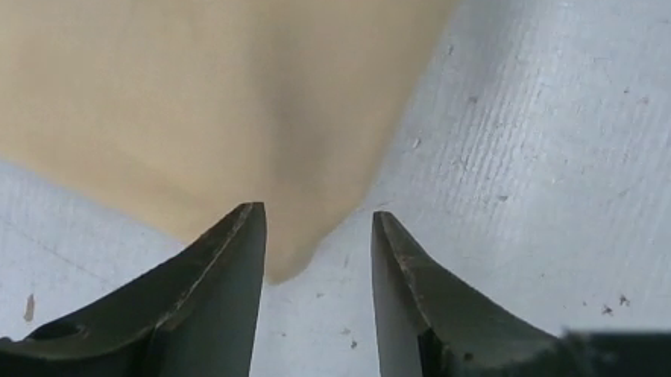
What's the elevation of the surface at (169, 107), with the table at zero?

0.0 inches

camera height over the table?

8.5 inches

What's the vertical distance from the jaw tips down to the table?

2.9 inches

